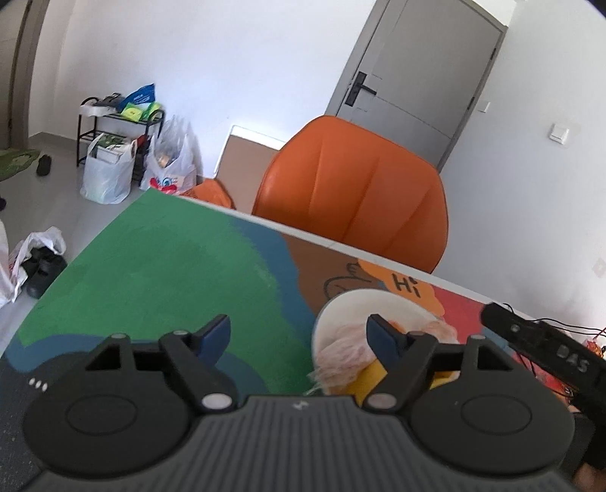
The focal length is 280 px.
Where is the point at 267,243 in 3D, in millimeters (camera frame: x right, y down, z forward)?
(-43, -13, 381)

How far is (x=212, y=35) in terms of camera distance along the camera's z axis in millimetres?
1267

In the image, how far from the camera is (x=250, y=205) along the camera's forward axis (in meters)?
1.735

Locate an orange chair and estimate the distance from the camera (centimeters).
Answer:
[352, 189], 66.2 centimeters

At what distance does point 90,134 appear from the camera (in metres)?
1.459

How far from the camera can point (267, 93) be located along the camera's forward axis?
1500mm

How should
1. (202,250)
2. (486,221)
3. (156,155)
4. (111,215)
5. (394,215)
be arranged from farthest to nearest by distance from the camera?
(156,155)
(111,215)
(486,221)
(394,215)
(202,250)

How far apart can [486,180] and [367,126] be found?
79.7 centimetres

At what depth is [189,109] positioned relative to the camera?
5.056ft

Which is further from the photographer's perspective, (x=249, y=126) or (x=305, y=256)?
(x=249, y=126)

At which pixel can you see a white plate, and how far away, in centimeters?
[341,307], 27.6 centimeters

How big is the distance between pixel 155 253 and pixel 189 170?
148.5 centimetres

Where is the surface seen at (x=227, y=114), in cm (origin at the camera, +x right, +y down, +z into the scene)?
(-44.9, -86.6, 156.9)

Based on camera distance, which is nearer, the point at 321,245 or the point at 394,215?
the point at 321,245

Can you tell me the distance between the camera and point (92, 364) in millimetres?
67

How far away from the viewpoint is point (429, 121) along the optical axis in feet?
5.094

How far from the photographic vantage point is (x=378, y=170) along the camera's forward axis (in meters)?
0.659

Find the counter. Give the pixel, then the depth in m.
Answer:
[159, 265], 0.274 m

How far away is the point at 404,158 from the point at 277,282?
52.3 cm

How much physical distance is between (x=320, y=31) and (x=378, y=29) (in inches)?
13.79
